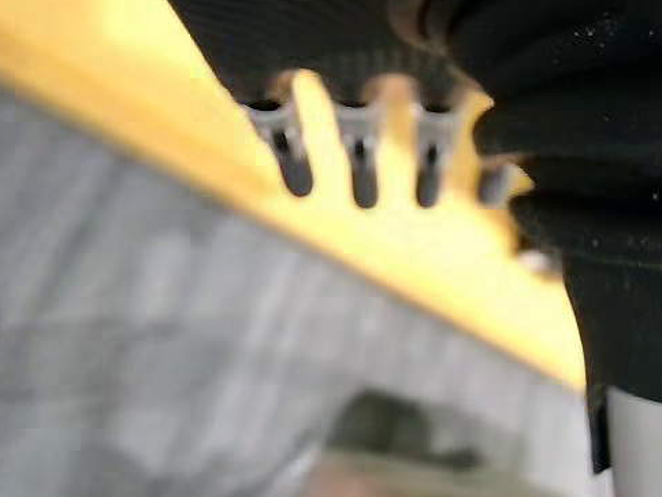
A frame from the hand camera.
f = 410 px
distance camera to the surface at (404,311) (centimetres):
65.8
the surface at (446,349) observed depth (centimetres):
69.2
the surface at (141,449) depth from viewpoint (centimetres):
48.3
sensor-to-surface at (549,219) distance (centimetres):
6.5
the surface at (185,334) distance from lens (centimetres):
51.2
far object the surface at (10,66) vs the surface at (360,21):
surface at (10,66)
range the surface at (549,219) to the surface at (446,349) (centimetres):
67.3
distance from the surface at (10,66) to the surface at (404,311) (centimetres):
52.7
